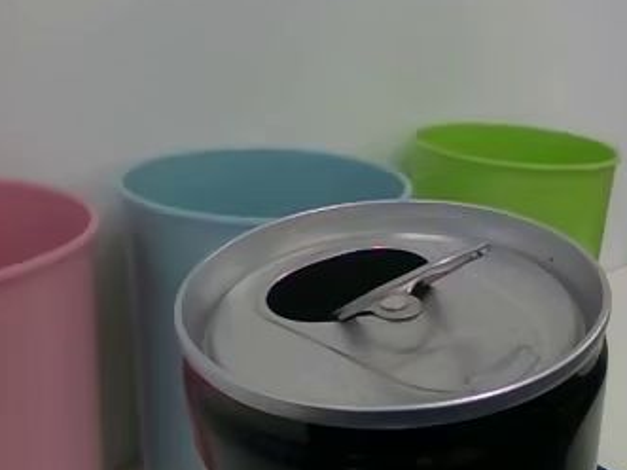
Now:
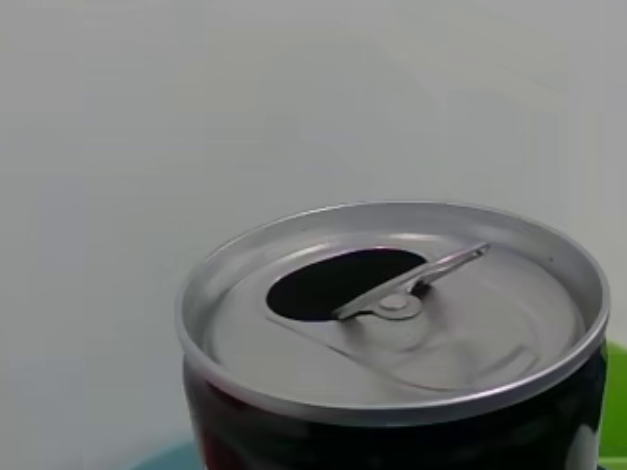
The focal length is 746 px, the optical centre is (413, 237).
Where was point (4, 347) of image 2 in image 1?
[72, 49]
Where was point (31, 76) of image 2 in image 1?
out of view
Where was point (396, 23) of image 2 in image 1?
out of view
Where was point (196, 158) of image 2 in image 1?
out of view
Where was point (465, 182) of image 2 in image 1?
out of view
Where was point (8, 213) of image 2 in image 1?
out of view
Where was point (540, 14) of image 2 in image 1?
out of view
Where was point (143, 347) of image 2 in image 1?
[172, 75]
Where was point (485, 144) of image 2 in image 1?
out of view
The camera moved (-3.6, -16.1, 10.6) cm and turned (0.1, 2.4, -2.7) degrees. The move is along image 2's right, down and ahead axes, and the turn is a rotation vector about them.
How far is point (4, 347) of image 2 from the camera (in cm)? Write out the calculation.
In image 1: (72, 49)
Lens distortion: small
Corrected for the turn = (72, 49) rotated by (-0.1, -2.4, 2.7) degrees = (43, 30)
Disparity in y = 30 − 347 = -317 px
Pixels from centre = 30 − 237 = -207 px
Depth = (focal length × move down − pixels from centre × move ahead) / disparity = (746 × (-16.1) − (-207) × 10.6) / (-317) = (-12010.6 − (-2194.2)) / (-317) = -9816.4 / (-317) = 31.0 cm
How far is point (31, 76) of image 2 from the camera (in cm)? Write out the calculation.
In image 1: out of view, so can't triangulate
Estimated depth ≈ 27.9 cm
